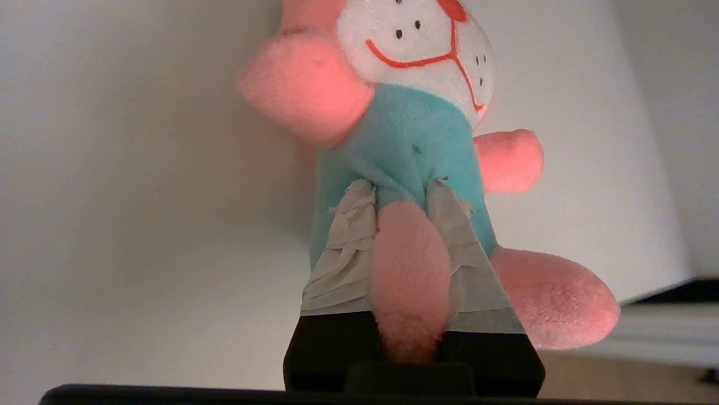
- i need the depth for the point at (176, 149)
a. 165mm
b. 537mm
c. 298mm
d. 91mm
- a
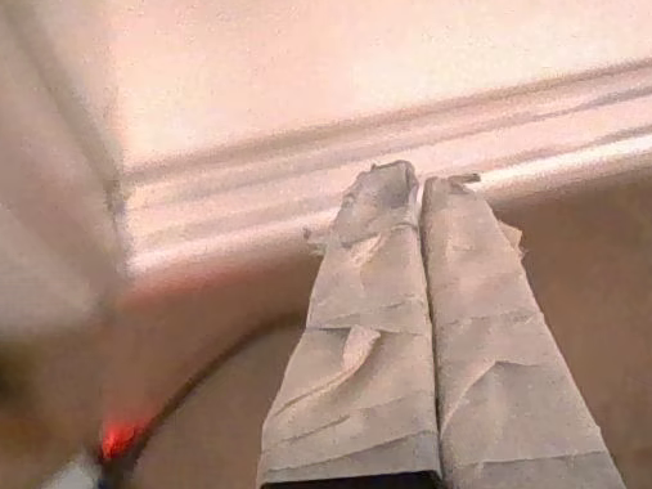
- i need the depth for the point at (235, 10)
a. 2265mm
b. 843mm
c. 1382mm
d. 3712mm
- b
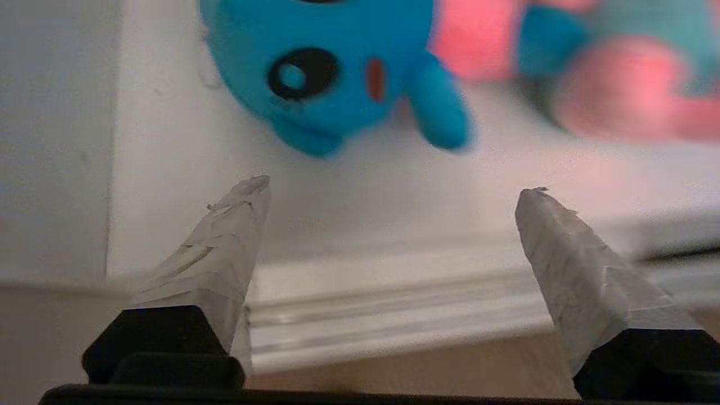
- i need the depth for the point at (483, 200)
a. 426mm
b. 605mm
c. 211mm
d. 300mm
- c
